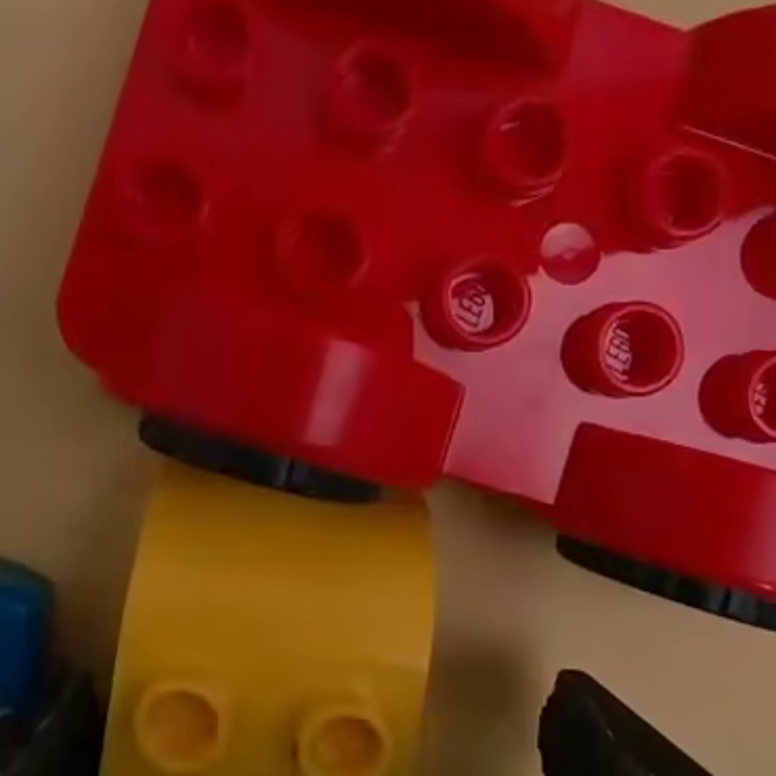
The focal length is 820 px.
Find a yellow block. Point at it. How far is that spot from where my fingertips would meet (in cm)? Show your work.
Where the fingertips would meet: at (315, 718), depth ≈ 9.5 cm
Yellow block: at (252, 718), depth ≈ 7.9 cm
Ahead = object depth - fingertip depth = 7.9 - 9.5 = -1.6 cm
Right of the fingertips ≈ -0.6 cm
Down from the fingertips ≈ -0.6 cm
Total distance = √(ahead² + right² + down²) = √((-1.6)² + (-0.6)² + (-0.6)²) = 1.8 cm
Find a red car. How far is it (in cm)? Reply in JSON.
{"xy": [567, 254], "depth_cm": 8.2}
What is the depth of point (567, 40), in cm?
7.9
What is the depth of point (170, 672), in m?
0.079
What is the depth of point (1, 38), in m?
0.101
